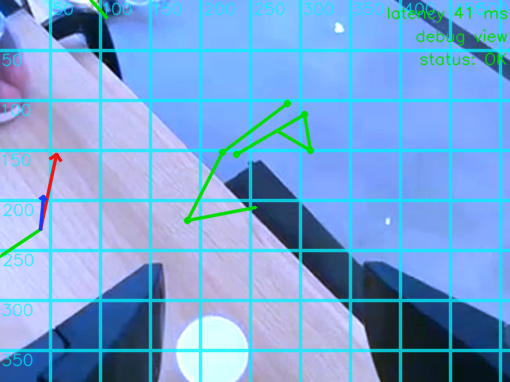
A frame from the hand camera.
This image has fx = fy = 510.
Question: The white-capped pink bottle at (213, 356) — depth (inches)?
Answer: 7.3

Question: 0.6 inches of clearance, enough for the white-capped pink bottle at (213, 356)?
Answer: No

